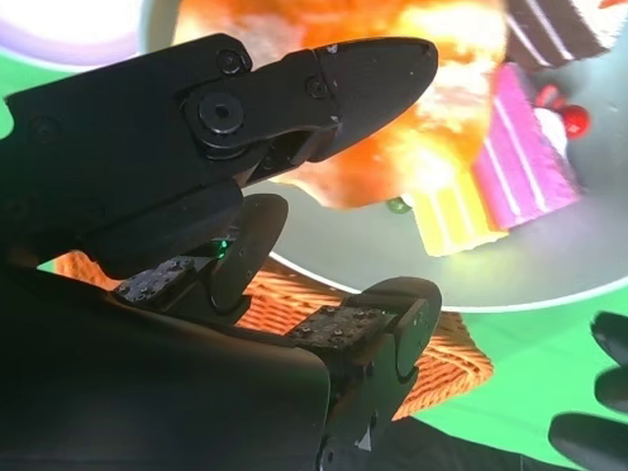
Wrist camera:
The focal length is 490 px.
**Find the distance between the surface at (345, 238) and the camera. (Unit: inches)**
10

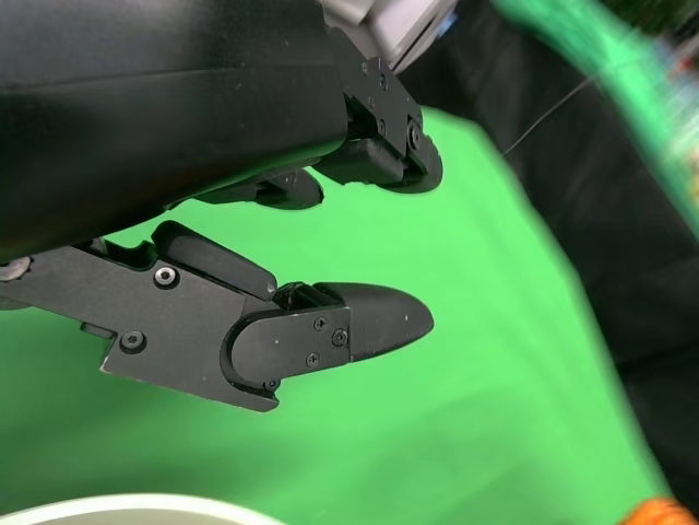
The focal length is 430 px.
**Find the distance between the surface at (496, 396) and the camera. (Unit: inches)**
13

